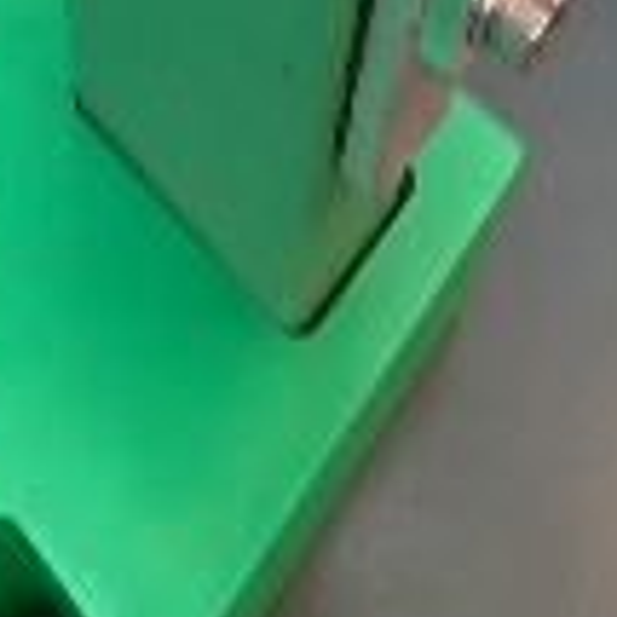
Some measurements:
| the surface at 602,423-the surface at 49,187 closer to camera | The surface at 49,187. |
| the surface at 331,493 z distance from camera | 183 mm. |
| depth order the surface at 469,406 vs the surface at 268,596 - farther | The surface at 469,406. |
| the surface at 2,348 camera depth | 155 mm. |
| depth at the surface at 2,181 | 166 mm. |
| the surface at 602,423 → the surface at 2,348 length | 136 mm. |
